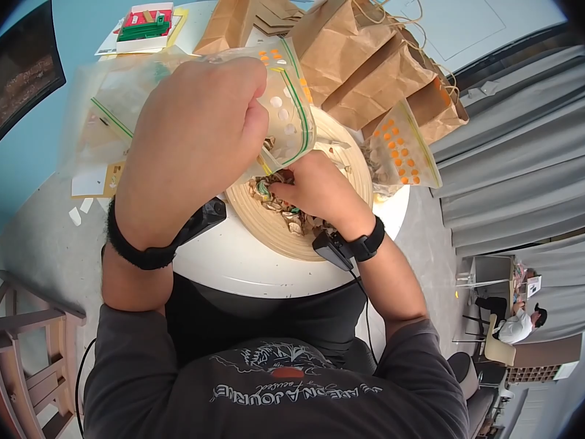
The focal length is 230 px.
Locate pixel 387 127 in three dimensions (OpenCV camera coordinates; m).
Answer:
(0.189, -0.183, 0.393)

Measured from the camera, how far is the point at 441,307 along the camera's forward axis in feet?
5.579

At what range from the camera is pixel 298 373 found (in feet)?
0.874

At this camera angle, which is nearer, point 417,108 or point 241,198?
point 241,198

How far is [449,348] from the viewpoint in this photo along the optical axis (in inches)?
66.16

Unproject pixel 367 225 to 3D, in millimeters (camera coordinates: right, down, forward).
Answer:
(94, 7, 271)

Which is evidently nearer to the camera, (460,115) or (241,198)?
(241,198)

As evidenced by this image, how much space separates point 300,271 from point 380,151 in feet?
0.972

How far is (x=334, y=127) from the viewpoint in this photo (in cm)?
42.5

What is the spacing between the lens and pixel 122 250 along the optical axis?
12.8 cm

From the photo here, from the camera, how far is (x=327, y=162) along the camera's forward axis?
0.275 meters

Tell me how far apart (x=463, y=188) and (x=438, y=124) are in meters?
1.734

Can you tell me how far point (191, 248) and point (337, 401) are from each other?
0.918 feet

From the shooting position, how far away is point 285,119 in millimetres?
263

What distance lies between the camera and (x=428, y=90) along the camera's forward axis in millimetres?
337

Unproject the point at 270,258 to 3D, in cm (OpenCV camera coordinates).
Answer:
(-3.4, 6.1, 35.0)

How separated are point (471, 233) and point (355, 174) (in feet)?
7.285

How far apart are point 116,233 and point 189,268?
17.5 centimetres

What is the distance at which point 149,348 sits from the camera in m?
0.179

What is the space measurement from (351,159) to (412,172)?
0.127 m
